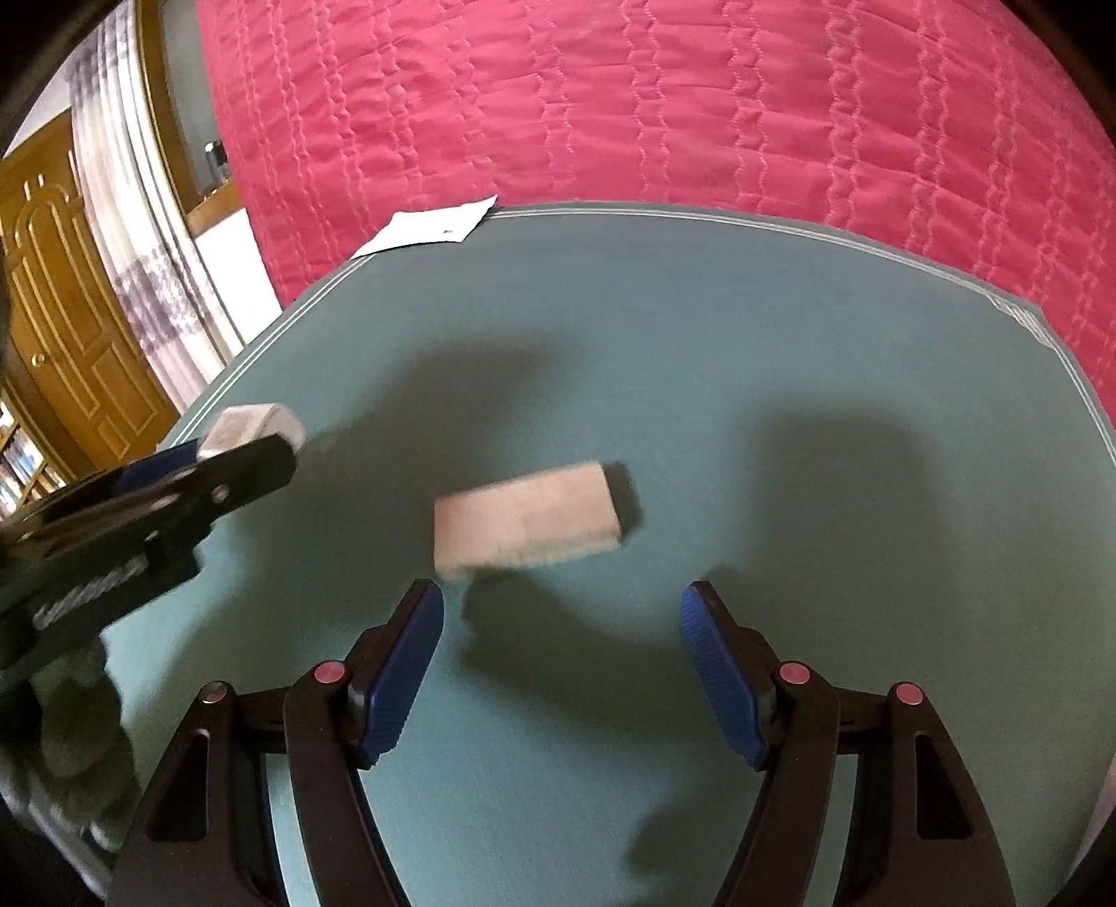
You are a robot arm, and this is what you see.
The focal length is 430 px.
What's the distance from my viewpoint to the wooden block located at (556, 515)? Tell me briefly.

In this image, the depth of the wooden block located at (556, 515) is roughly 13.4 cm.

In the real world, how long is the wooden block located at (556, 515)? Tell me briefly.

End to end, the wooden block located at (556, 515) spans about 5.9 cm.

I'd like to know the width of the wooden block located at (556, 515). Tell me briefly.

Width-wise, the wooden block located at (556, 515) comes in at 2.9 cm.

